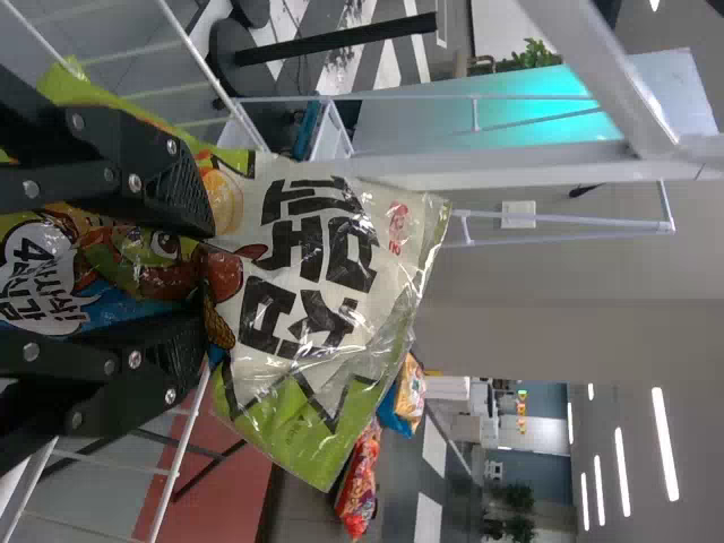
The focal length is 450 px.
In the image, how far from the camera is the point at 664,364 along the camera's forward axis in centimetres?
169.0

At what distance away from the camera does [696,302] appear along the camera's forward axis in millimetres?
1311

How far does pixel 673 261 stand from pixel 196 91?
1812 millimetres

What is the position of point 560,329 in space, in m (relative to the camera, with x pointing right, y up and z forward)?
(0.688, -0.217, 1.581)

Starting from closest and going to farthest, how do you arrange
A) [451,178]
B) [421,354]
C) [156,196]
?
[156,196] < [451,178] < [421,354]

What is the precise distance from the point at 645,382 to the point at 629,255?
772 millimetres

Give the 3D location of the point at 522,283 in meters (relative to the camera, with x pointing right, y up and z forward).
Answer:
(0.514, -0.048, 1.478)

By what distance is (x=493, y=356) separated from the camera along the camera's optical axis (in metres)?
1.860

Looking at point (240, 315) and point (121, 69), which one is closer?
point (240, 315)

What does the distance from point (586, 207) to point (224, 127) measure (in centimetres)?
146.4

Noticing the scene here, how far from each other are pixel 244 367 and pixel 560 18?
0.545 feet

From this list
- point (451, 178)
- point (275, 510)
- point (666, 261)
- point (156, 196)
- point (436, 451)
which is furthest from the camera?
point (436, 451)

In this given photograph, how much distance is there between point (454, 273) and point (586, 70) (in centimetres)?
141.2

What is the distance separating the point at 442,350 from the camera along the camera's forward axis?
1884mm

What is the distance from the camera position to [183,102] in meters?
1.701

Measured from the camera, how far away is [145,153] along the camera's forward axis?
133 mm

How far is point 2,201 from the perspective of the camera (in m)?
0.094

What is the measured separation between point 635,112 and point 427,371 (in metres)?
2.031

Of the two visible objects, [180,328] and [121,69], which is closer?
[180,328]

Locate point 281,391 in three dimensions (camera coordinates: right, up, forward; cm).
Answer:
(-3.2, -4.6, 16.7)

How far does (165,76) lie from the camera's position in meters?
1.628

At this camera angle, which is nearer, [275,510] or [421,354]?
[275,510]

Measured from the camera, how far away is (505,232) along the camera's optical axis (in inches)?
60.47
